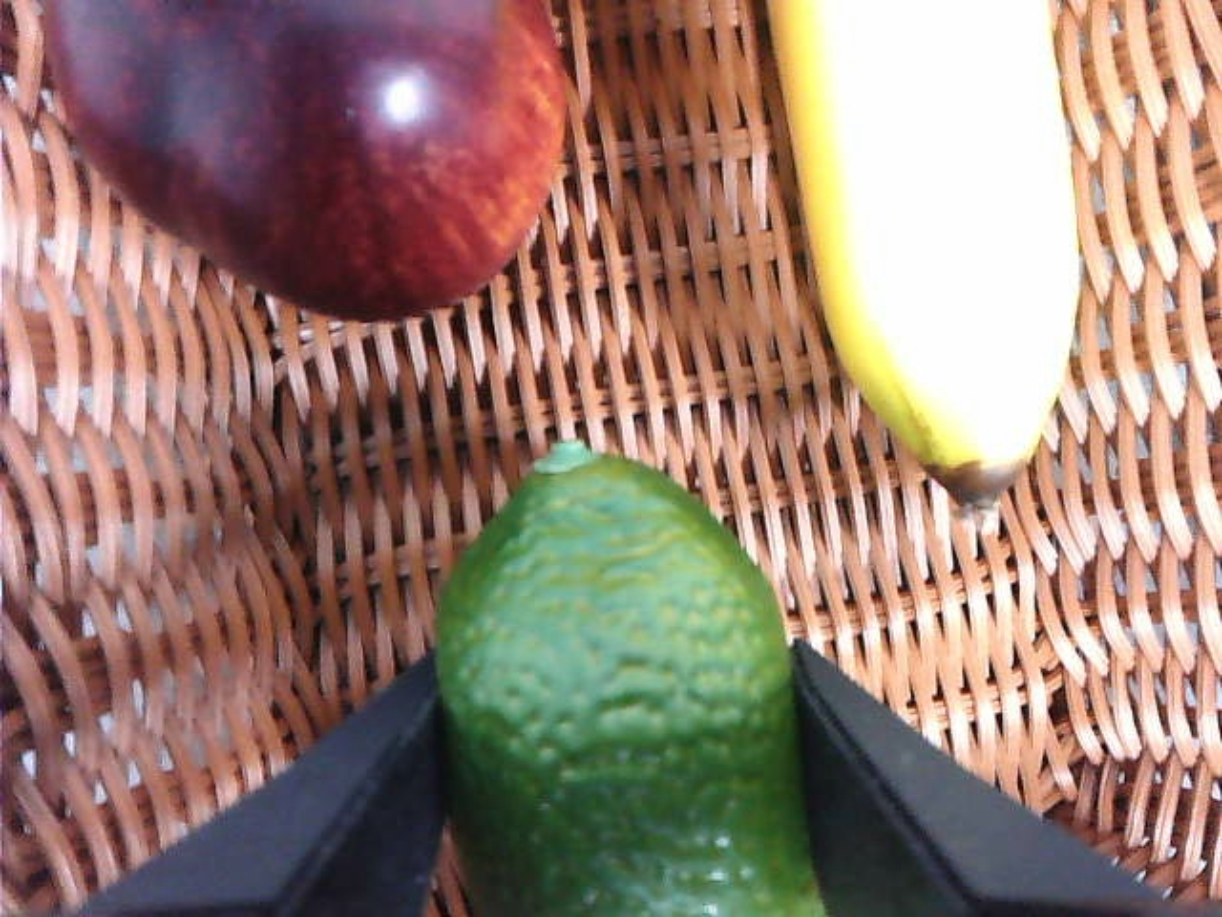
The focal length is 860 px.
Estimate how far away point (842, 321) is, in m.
0.137
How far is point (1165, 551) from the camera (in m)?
0.149
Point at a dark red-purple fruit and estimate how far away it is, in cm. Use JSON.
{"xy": [308, 144], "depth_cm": 10.0}
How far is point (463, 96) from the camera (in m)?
0.106
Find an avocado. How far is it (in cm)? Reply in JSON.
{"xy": [611, 709], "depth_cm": 9.1}
